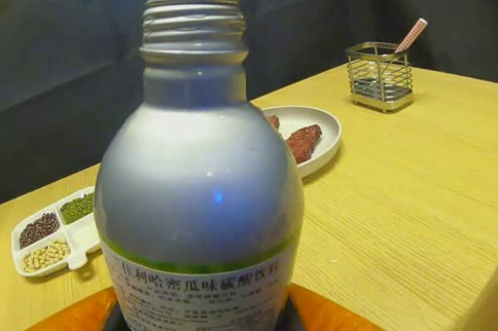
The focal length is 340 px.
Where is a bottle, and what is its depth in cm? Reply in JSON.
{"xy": [198, 184], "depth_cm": 7.6}
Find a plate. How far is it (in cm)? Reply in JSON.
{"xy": [298, 117], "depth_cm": 47.9}
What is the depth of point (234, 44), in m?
0.082
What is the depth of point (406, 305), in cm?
17.7
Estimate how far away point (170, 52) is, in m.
0.078
